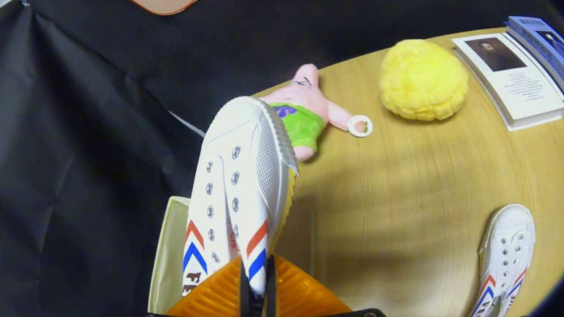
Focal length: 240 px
[INFO] pixel column 334, row 25 distance to camera: 53.0 centimeters.
[INFO] farther from viewpoint pixel column 439, row 128 vs pixel column 126, row 215: Pixel column 126, row 215.
[INFO] less depth (pixel column 197, row 3 vs pixel column 137, row 193): Pixel column 197, row 3.
